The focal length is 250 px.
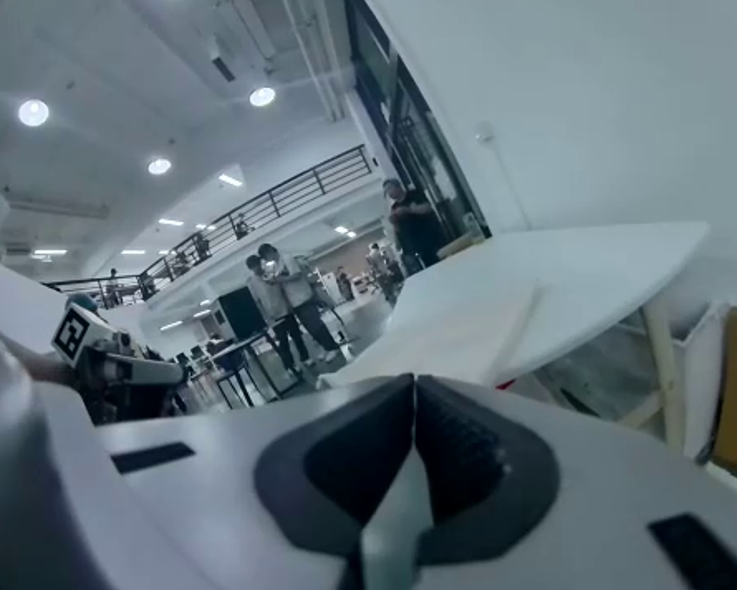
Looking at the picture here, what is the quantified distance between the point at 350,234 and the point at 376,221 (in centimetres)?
82.3

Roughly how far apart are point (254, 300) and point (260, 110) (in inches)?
242.96

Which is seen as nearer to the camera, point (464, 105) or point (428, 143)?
point (464, 105)

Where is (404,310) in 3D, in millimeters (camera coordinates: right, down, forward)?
(110, 50, 764)

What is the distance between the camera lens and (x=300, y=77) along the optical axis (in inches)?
191.65

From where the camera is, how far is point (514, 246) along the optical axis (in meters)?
0.827

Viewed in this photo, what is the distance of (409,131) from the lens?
9.945 feet

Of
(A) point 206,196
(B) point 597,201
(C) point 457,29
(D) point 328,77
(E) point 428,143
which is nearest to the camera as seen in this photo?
(B) point 597,201

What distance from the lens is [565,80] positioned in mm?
385

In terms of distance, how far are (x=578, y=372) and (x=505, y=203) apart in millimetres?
846

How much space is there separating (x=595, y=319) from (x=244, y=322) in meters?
2.822

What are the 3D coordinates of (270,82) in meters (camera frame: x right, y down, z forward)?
(-2.666, -5.041, 4.708)

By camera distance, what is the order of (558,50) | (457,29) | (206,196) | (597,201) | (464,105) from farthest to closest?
(206,196), (464,105), (457,29), (597,201), (558,50)

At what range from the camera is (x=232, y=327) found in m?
2.480

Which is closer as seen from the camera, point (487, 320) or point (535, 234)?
point (487, 320)

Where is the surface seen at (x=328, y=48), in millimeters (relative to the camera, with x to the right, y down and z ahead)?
(-1062, -4906, 3640)

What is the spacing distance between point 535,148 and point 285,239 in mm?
6860

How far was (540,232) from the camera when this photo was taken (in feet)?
2.600

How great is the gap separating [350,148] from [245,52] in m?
3.574

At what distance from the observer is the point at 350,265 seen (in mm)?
6884

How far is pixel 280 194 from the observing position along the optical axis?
6.621 meters

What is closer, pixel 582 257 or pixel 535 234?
pixel 582 257

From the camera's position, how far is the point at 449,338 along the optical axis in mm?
404
